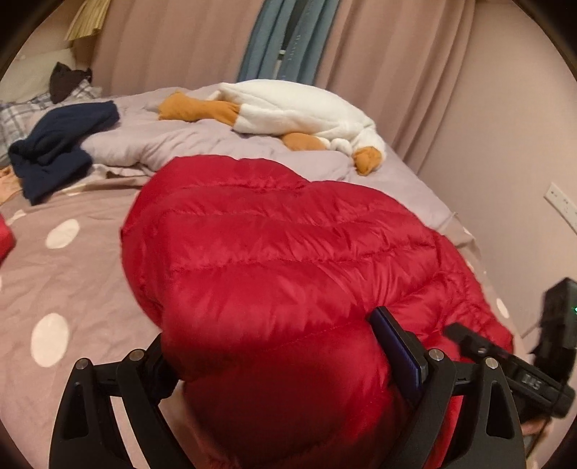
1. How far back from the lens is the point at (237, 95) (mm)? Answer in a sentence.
The camera is separated from the point at (237, 95) by 477 millimetres.
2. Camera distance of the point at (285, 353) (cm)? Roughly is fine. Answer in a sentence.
The distance between the lens and the point at (285, 353) is 8 centimetres.
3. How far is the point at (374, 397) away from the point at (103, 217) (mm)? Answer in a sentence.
distance from the point at (374, 397) to the point at (103, 217) is roughly 402 millimetres
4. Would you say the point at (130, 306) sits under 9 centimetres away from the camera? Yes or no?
no
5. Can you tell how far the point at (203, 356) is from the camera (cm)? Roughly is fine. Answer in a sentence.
The camera is separated from the point at (203, 356) by 7 centimetres.
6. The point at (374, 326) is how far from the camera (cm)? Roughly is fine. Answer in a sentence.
The point at (374, 326) lies at roughly 10 centimetres from the camera.
